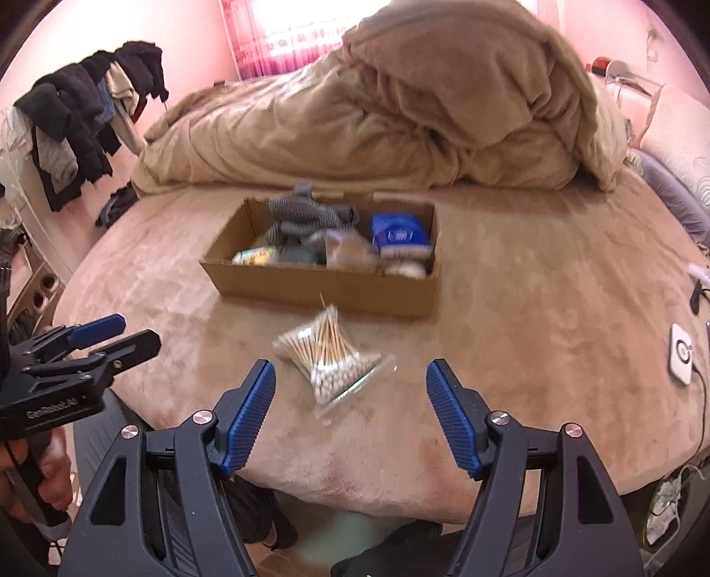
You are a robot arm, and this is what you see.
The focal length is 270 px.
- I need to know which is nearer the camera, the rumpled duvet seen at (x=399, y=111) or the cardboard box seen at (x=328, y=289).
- The cardboard box.
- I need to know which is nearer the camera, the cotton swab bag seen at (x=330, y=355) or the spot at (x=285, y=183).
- The cotton swab bag seen at (x=330, y=355).
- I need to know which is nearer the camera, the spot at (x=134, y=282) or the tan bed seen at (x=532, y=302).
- The tan bed seen at (x=532, y=302).
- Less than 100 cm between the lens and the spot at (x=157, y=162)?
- Yes.
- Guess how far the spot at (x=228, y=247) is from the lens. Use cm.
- 32.1 cm.
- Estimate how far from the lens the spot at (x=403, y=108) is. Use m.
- 0.366 m.
